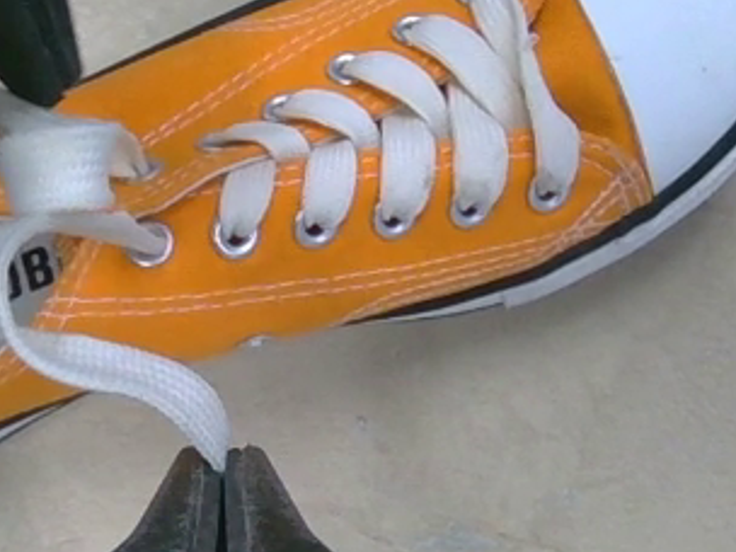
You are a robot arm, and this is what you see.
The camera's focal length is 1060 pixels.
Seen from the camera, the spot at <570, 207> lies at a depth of 0.228 m.
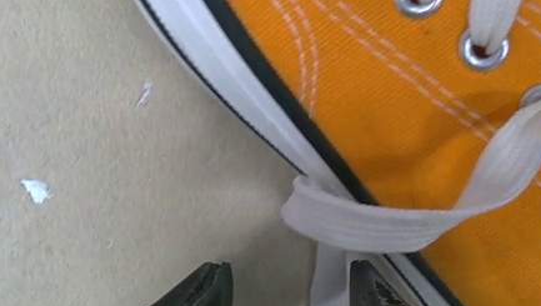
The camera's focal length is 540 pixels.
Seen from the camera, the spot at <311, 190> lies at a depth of 0.118 m.
